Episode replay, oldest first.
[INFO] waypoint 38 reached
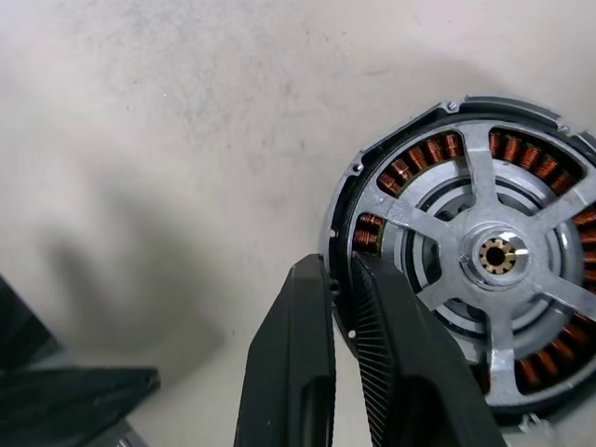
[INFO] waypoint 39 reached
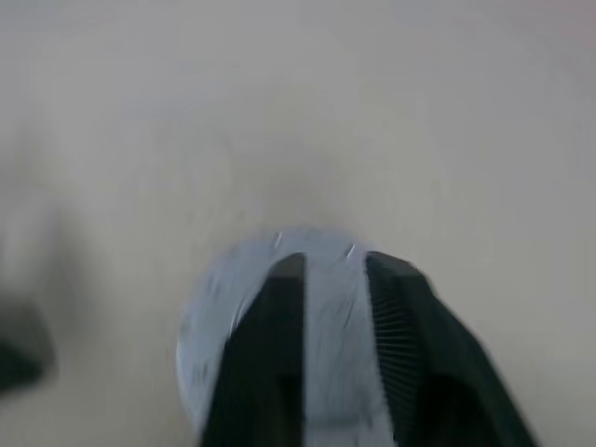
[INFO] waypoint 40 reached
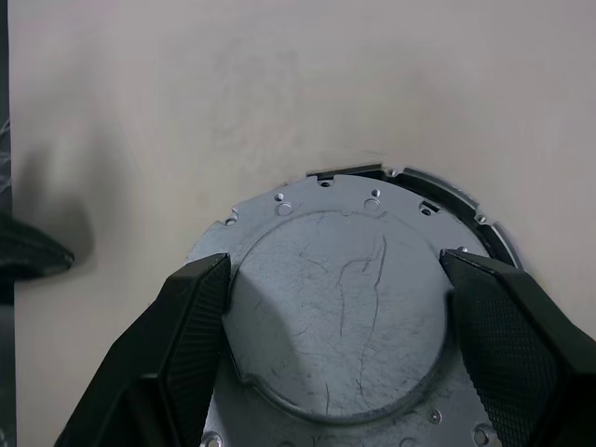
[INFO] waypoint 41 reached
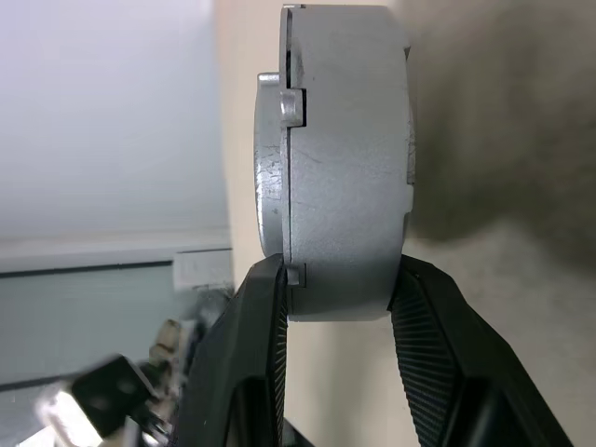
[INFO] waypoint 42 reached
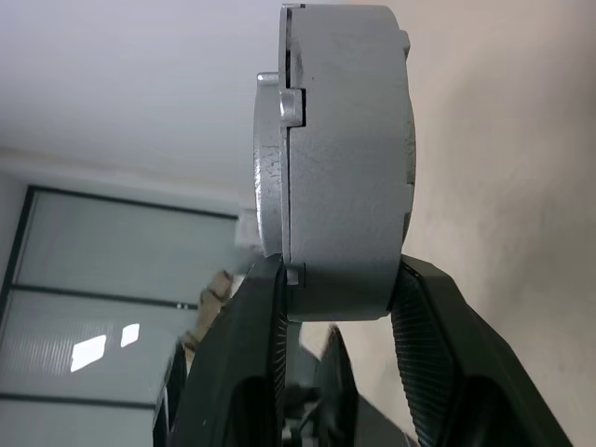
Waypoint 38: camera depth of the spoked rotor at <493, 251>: 9.0 centimeters.
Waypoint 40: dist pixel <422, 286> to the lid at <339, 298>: 2.2 centimeters.
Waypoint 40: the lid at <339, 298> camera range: 9.2 centimeters.
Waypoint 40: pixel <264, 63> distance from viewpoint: 21.1 centimeters.
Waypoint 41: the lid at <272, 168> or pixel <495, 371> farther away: The lid at <272, 168>.
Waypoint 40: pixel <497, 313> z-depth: 7.1 centimeters.
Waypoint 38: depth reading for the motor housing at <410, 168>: 9.9 centimeters.
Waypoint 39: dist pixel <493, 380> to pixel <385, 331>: 2.3 centimeters.
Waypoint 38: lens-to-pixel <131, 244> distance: 15.5 centimeters.
